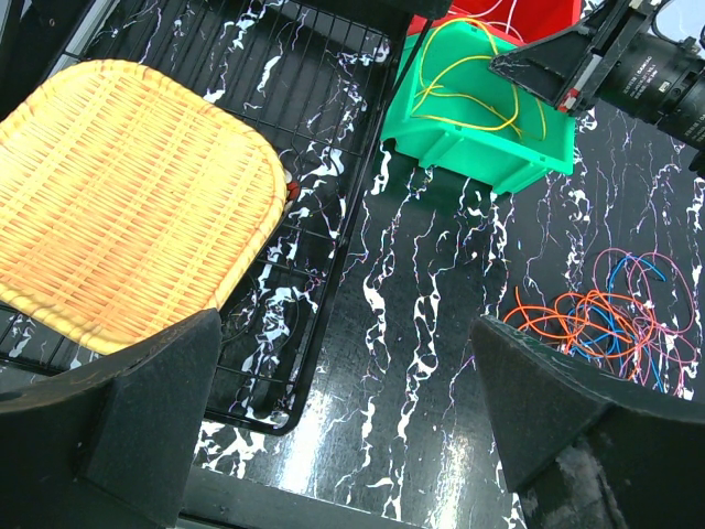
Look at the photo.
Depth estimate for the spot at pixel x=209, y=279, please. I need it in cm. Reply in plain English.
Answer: Measured from the camera, the spot at pixel x=209, y=279 is 30.9 centimetres away.
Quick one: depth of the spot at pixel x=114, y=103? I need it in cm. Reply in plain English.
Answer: The spot at pixel x=114, y=103 sits 32.8 centimetres from the camera.
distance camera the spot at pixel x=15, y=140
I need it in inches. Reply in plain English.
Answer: The z-distance from the camera to the spot at pixel x=15, y=140 is 11.8 inches.
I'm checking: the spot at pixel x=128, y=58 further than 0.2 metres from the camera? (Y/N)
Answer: Y
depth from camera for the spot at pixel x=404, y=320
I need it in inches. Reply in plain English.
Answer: The estimated depth of the spot at pixel x=404, y=320 from the camera is 15.9 inches.
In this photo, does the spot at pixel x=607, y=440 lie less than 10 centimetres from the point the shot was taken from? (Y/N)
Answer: Y
